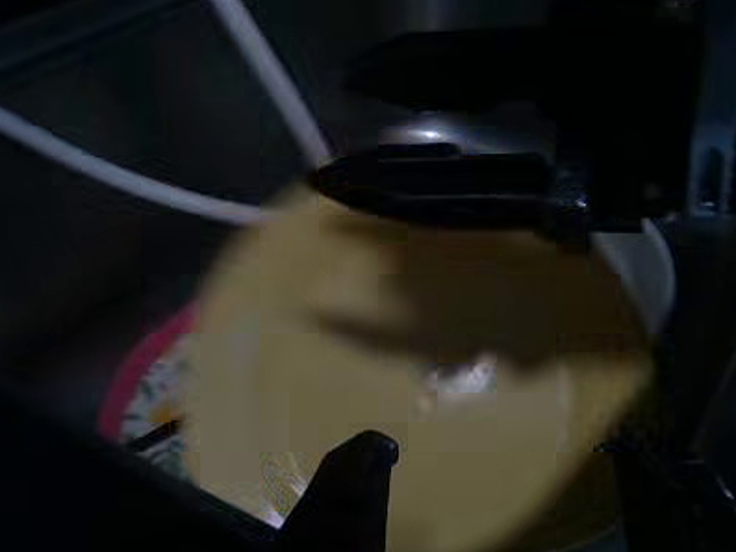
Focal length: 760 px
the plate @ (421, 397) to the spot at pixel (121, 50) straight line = 26.1 centimetres.
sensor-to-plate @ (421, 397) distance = 28.3 centimetres.
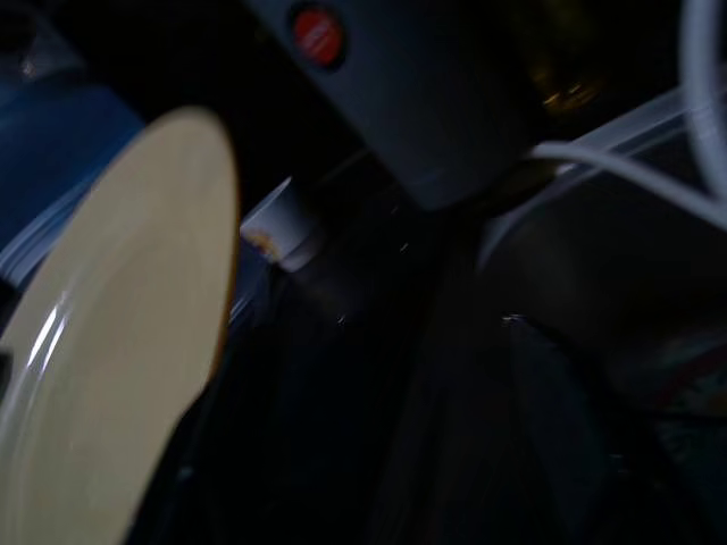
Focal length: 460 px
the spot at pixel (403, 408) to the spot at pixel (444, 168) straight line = 19.4 centimetres.
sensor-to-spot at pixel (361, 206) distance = 52.1 centimetres.
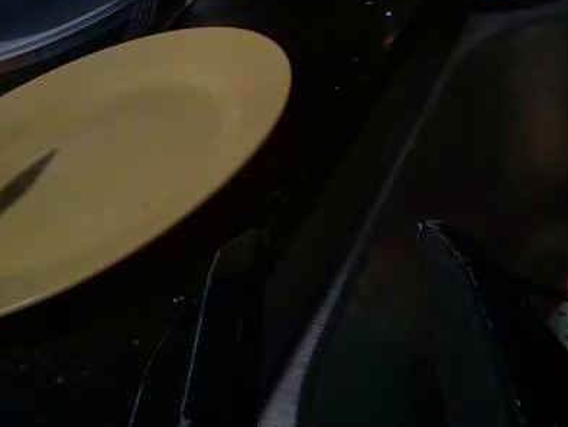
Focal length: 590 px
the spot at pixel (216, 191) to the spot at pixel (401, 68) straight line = 12.9 centimetres.
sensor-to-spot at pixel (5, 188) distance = 29.1 centimetres.
